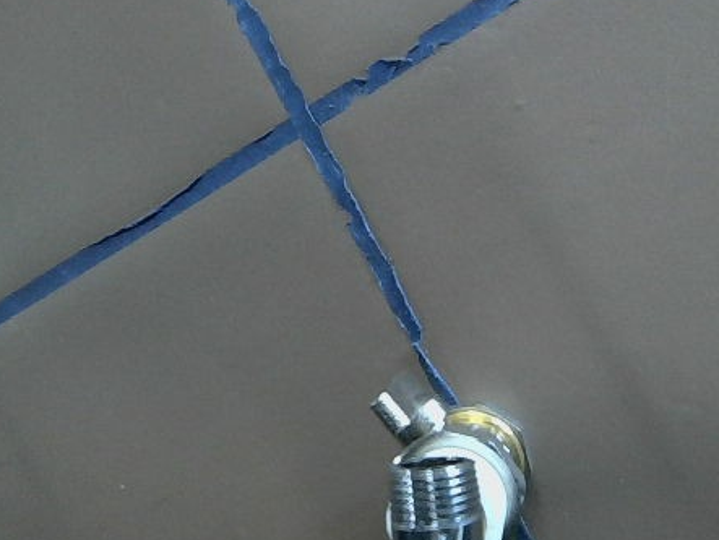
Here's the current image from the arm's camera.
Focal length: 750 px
the point at (x=541, y=511) camera distance: 296 mm
distance camera to the point at (x=138, y=109): 343 mm
distance camera to the point at (x=627, y=291): 286 mm
range to the point at (x=210, y=52): 332 mm
distance the point at (x=210, y=52) to the point at (x=627, y=291): 204 mm
Euclidean the point at (x=156, y=115)–the point at (x=492, y=359): 183 mm
